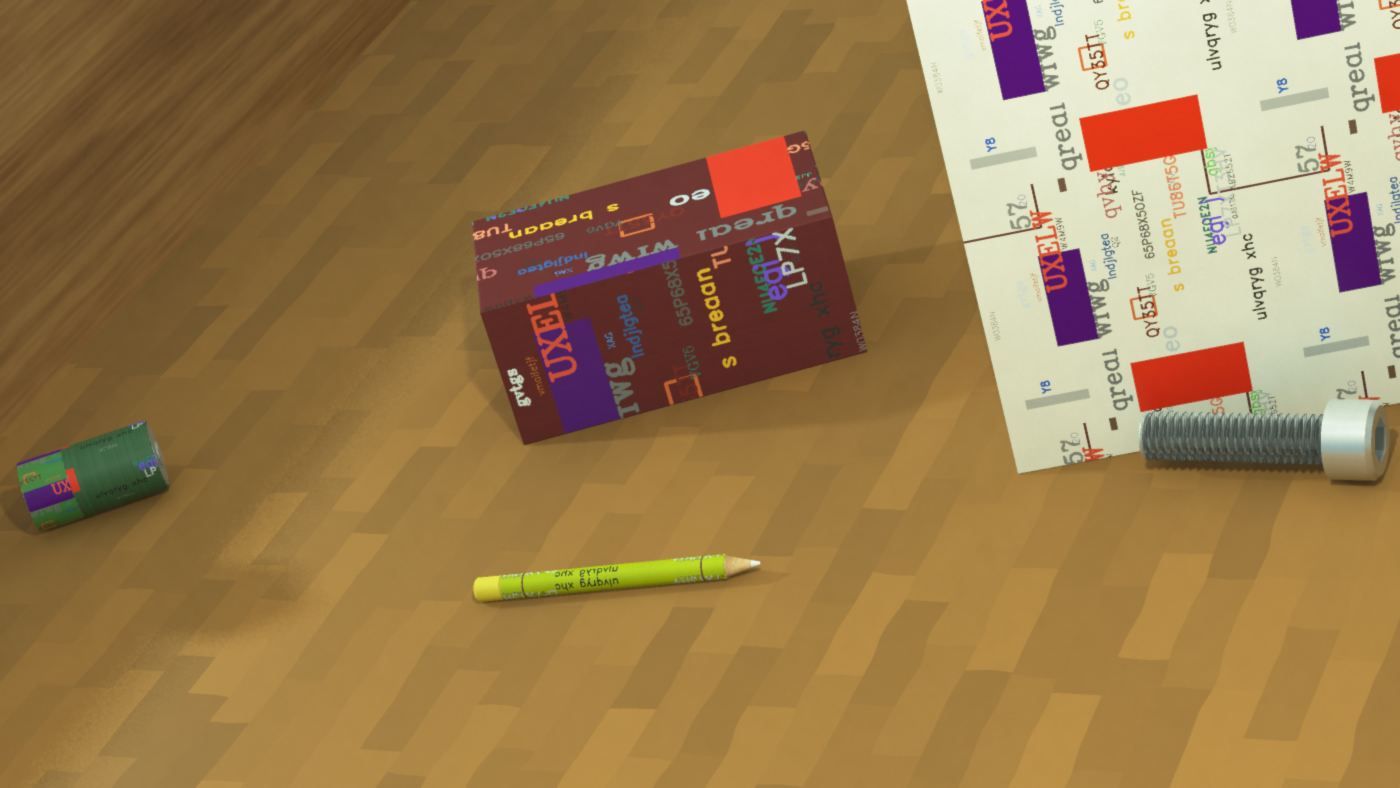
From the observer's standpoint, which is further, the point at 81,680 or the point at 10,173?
the point at 10,173

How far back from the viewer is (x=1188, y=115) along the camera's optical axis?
3.879ft

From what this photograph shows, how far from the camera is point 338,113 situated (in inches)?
68.39

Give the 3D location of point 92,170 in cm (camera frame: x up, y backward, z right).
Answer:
(11.9, -167.7, -32.4)

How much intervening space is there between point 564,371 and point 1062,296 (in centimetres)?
24.8

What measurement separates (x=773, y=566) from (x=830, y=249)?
0.164 metres

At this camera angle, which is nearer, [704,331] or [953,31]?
[953,31]

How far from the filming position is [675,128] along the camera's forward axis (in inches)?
63.65

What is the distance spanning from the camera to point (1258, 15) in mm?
1160

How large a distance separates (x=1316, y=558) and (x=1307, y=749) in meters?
0.111

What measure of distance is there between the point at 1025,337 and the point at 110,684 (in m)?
0.405

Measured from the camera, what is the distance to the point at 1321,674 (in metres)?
1.116

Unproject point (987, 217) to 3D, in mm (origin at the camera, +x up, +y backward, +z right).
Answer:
(68, -1209, 110)

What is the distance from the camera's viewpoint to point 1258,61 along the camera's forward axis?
1.170 meters

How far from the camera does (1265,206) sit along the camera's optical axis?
1.201 meters

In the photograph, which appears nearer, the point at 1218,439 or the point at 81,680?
the point at 1218,439

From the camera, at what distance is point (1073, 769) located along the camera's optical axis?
3.629ft
